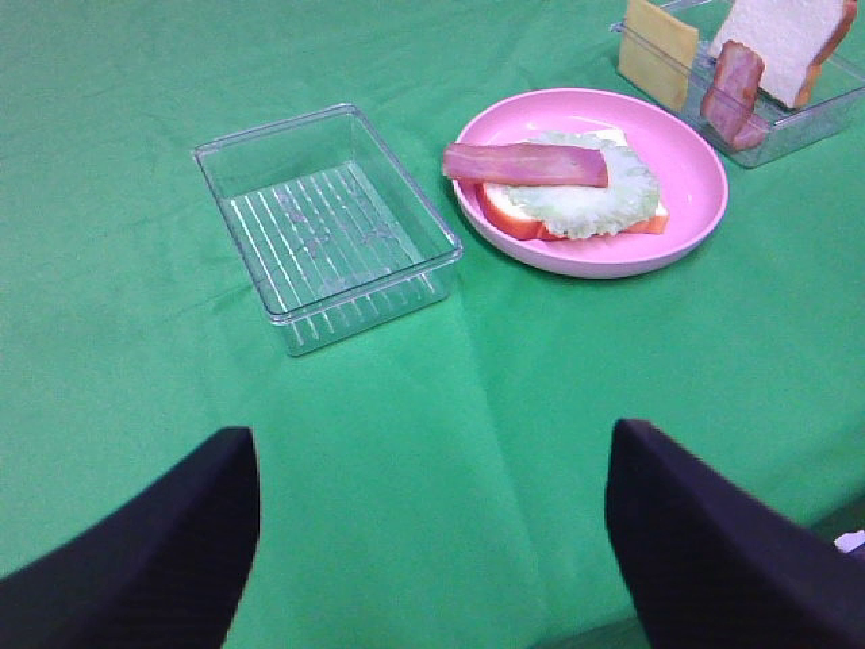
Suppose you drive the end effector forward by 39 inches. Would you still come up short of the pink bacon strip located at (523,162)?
nope
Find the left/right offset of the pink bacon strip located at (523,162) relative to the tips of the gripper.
right: 78 millimeters
